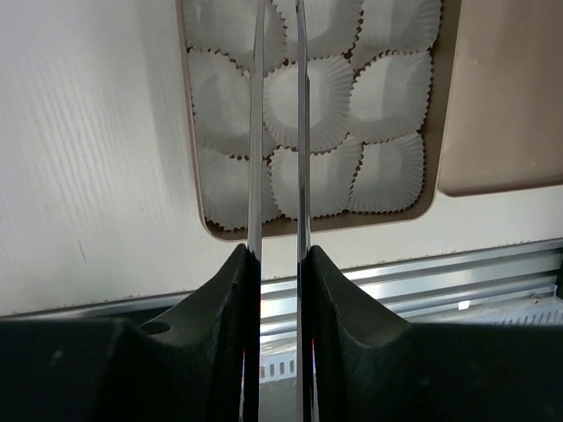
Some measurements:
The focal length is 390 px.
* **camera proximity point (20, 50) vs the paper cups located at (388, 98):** point (20, 50)
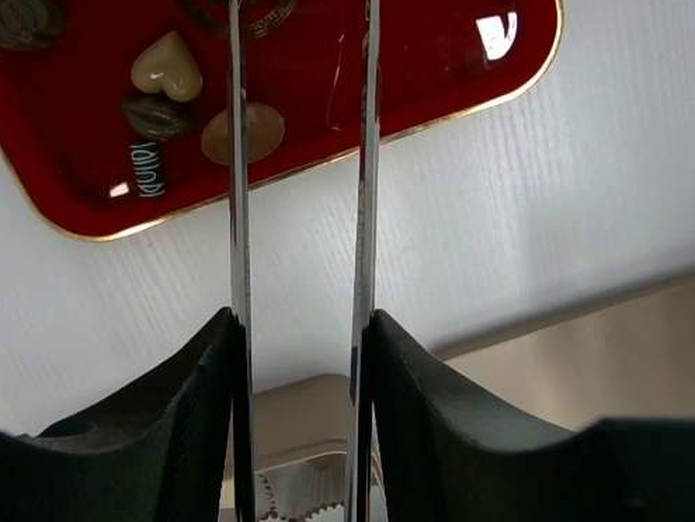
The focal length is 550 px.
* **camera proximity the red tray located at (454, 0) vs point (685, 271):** the red tray located at (454, 0)
